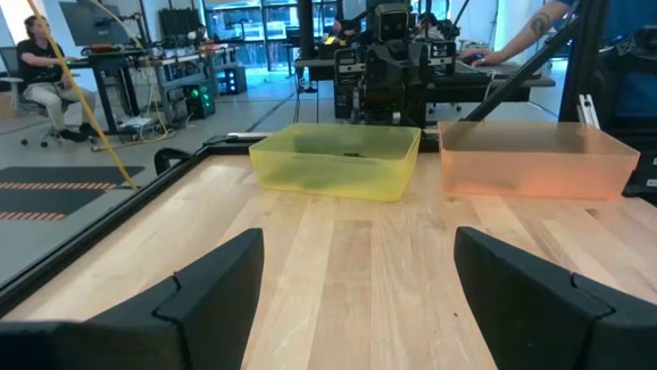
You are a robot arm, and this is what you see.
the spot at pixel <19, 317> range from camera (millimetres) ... 347
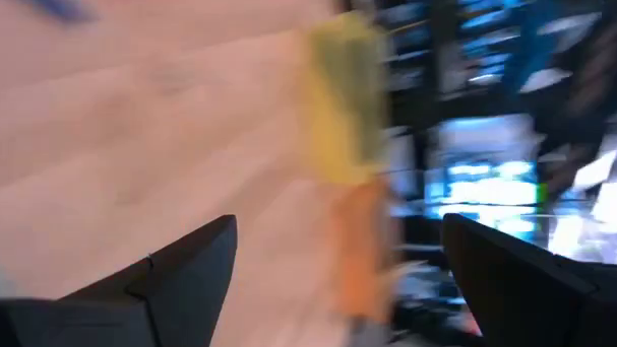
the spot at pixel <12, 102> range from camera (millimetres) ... 176
